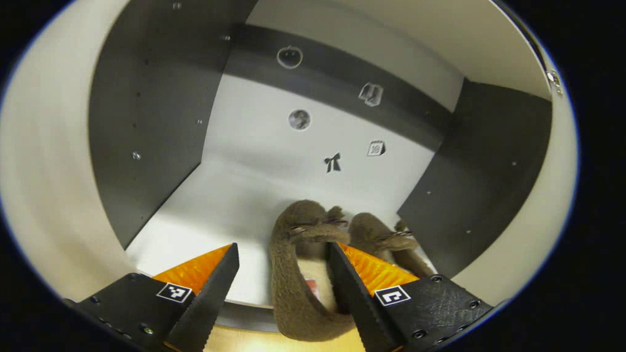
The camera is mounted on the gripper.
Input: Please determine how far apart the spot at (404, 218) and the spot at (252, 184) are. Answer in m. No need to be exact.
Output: 0.40
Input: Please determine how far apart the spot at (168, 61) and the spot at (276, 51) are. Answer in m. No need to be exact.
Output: 0.21
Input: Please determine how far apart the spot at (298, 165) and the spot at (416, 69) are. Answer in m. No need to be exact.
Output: 0.35
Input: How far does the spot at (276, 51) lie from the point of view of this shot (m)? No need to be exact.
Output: 0.28
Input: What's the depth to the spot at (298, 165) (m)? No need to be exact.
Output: 0.42
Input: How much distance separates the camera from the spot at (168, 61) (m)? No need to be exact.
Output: 0.12
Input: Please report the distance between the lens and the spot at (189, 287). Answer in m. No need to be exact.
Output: 0.07
